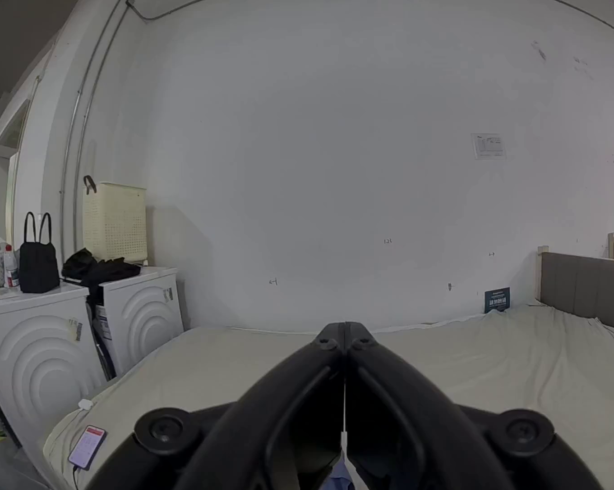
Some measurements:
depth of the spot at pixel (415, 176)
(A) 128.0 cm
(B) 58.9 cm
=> (A)
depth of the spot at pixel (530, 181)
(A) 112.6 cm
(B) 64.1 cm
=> (A)
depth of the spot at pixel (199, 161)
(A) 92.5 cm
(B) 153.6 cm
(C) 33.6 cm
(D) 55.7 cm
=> (B)
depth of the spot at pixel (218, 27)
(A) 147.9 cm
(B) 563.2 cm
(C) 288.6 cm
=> (A)
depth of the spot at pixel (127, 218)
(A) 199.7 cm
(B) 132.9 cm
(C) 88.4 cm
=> (B)
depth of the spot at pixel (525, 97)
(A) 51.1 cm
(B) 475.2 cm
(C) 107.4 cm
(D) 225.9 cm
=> (C)
